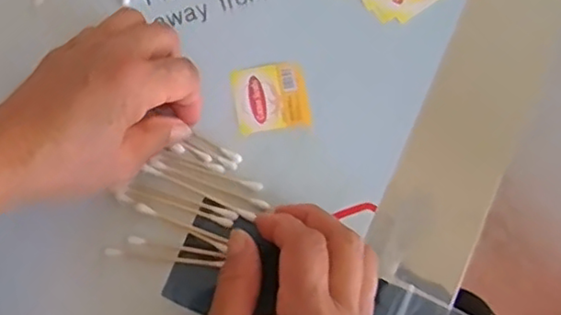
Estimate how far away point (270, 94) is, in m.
0.373
